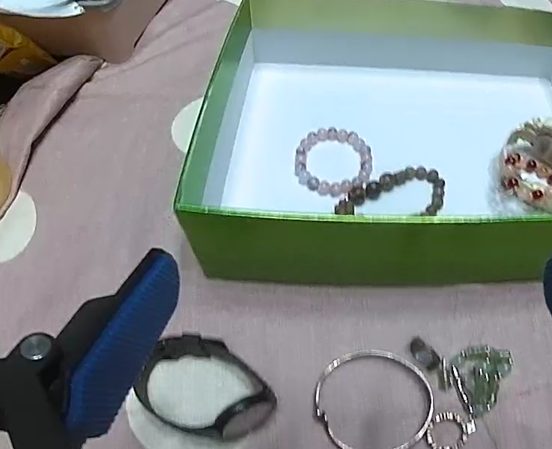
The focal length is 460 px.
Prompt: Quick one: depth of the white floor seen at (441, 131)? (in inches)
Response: Maybe 13 in.

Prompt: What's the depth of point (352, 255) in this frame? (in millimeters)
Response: 233 mm from the camera.

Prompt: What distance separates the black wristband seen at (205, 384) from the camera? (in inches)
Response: It's roughly 10 in from the lens.

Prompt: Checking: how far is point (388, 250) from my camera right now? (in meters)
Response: It's roughly 0.23 m from the lens.

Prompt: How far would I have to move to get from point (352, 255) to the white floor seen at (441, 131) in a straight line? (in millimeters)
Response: They're about 150 mm apart.

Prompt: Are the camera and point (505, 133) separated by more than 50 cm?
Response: no

